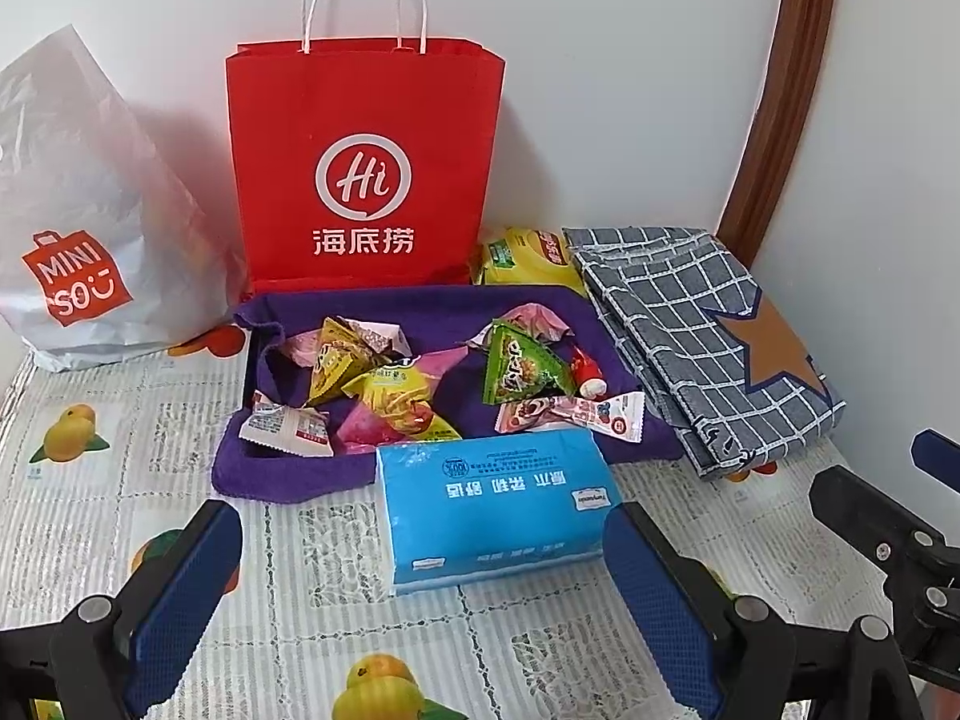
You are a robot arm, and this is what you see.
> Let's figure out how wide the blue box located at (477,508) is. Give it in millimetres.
about 89 mm
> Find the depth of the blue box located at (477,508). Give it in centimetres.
about 28.5 cm
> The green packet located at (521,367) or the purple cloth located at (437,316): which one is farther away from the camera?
the purple cloth
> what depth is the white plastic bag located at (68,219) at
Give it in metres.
about 0.307 m
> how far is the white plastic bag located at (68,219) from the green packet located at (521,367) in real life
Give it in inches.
about 15.5 in
